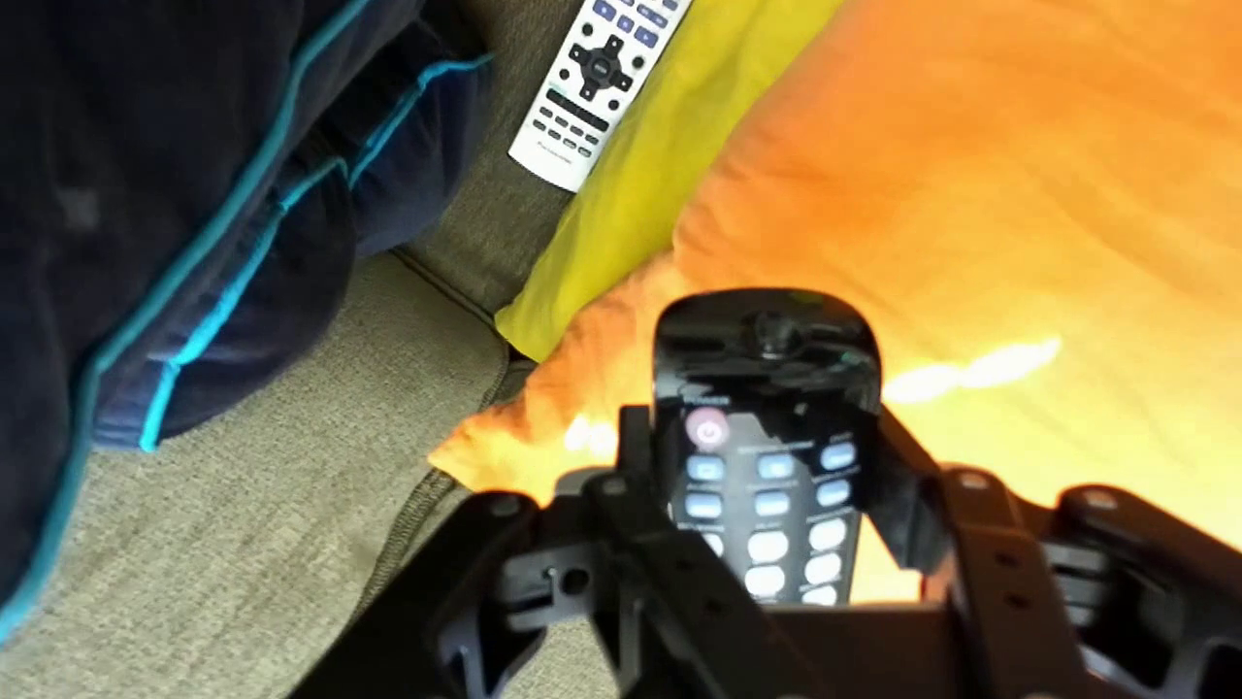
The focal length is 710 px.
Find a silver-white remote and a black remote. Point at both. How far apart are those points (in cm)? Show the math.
Silver-white remote: at (618, 37), depth ≈ 38.9 cm
Black remote: at (765, 428), depth ≈ 14.2 cm
Offset in the image plane ≈ 19.1 cm
Depth offset = 38.9 - 14.2 = 24.7 cm
Straight-line distance = √(offset in the image plane² + depth offset²) = √(19.1² + 24.7²) = 31.2 cm
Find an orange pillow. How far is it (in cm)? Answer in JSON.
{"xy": [976, 173], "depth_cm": 22.8}
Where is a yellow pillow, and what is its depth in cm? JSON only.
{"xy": [739, 40], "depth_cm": 36.0}
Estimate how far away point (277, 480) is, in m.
0.368
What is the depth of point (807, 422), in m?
0.143
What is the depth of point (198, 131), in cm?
14.4
